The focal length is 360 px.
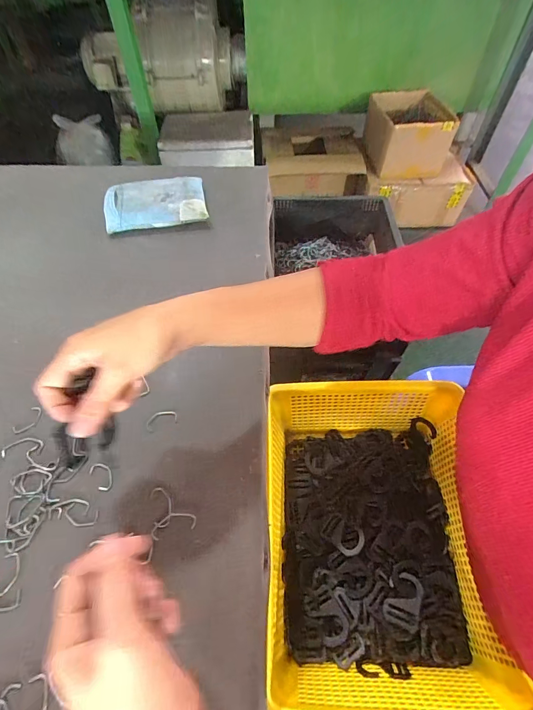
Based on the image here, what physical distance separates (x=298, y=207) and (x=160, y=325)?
564mm

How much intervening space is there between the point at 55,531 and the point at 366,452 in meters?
0.36

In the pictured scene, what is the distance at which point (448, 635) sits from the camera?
14.64 inches

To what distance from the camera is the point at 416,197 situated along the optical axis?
5.442ft

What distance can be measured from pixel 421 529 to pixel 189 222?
0.54 meters

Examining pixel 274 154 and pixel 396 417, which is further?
pixel 274 154

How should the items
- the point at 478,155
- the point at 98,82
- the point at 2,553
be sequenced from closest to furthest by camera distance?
the point at 2,553, the point at 98,82, the point at 478,155

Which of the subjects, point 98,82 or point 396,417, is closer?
point 396,417

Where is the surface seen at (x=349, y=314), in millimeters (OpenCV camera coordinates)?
(78, -38, 337)

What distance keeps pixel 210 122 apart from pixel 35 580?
186.0 cm

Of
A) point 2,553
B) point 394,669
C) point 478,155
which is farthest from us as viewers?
point 478,155

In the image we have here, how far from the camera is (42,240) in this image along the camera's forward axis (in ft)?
1.93

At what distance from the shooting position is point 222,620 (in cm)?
29.1

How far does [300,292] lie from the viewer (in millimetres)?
328

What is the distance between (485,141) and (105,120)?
6.359 feet

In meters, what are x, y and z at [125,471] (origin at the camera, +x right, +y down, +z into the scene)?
(-0.140, 0.116, 0.360)

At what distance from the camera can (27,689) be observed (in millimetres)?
268

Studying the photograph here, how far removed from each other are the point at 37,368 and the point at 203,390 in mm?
202

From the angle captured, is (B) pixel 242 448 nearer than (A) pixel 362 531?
Yes

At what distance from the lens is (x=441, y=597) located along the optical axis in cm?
38.2

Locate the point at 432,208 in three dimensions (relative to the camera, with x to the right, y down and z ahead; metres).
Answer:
(0.788, -0.695, 1.710)

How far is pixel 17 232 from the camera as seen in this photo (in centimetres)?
59.6

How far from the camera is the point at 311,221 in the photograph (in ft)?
2.57
